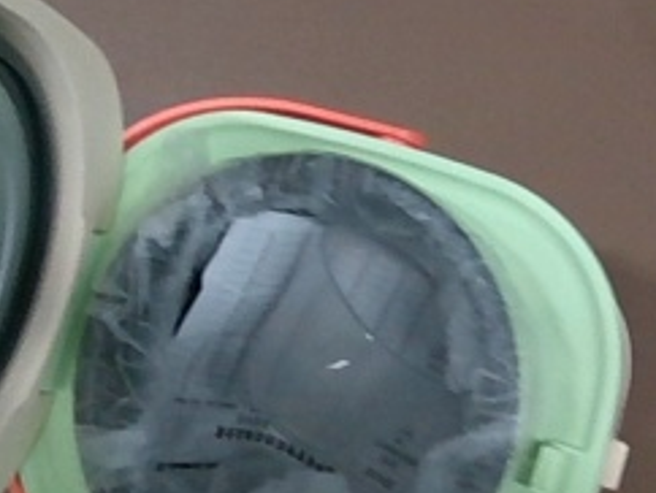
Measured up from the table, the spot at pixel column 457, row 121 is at 0.0 centimetres.
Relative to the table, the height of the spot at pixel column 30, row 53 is 22.0 centimetres.
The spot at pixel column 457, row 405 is 17.1 centimetres above the table.
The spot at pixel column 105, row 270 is 17.3 centimetres above the table.
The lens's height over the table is 47.9 centimetres.
